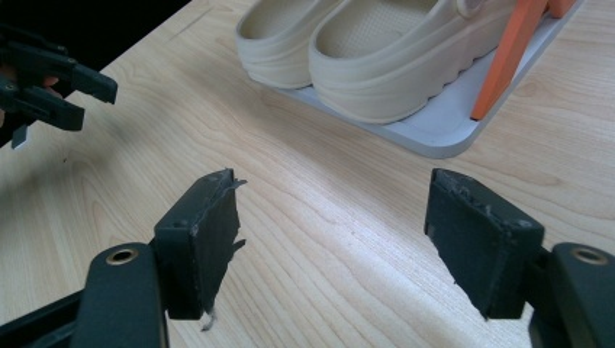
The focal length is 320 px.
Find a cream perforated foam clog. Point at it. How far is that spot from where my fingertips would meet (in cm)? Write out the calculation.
Where the fingertips would meet: pixel (331, 192), depth ≈ 11.2 cm
Cream perforated foam clog: pixel (393, 47), depth ≈ 18.3 cm
Forward = object depth − fingertip depth = 18.3 − 11.2 = 7.1 cm
Right of the fingertips ≈ 4.2 cm
Down from the fingertips ≈ -8.0 cm
Straight-line distance = √(forward² + right² + down²) = √(7.1² + 4.2² + (-8.0)²) = 11.5 cm
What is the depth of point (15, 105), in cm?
24.4
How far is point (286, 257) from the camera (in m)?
0.20
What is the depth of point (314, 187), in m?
0.23
